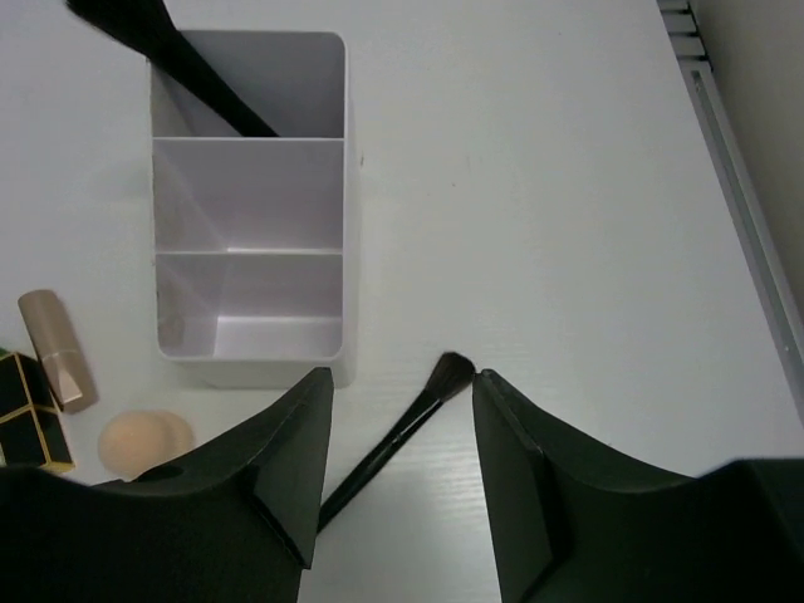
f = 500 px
[request] Looking at a transparency of this image from the side where it reads correctly, is the white compartment box seen at column 258, row 214 to the right or left?
[reply] left
[request] Pushed sideways the short way to the frame's border, which border does the fan brush seen at column 141, row 24 hit, right or left?
[reply] left
[request] For the fan brush seen at column 141, row 24 to come late in a sideways sweep across the picture, which side should the sweep start on, left or right?
[reply] right
[request] Suppose a sheet of paper hides the photo's right half. Would most of the white compartment box seen at column 258, row 214 be hidden?
[reply] no
